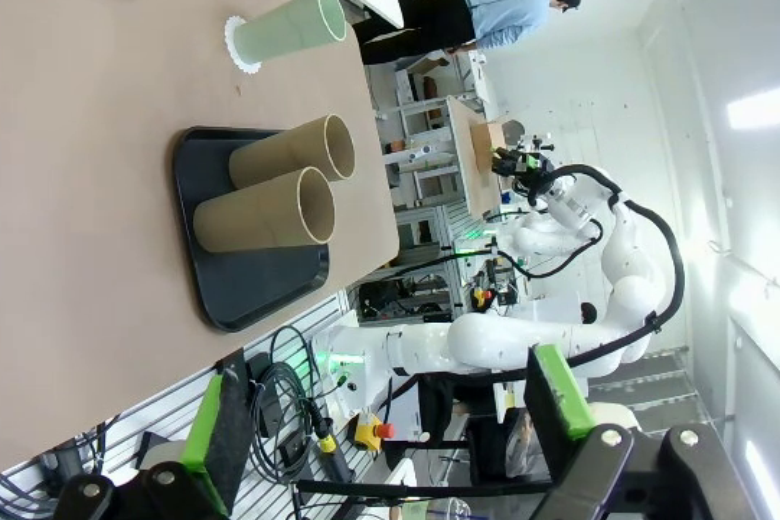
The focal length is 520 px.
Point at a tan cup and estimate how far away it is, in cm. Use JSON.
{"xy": [284, 211], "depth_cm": 54.9}
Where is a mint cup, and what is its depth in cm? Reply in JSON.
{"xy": [307, 22], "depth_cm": 69.5}
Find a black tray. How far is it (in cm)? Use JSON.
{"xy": [242, 285], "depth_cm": 68.1}
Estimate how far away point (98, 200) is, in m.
0.487
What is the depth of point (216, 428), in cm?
11.3
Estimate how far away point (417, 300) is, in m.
2.839
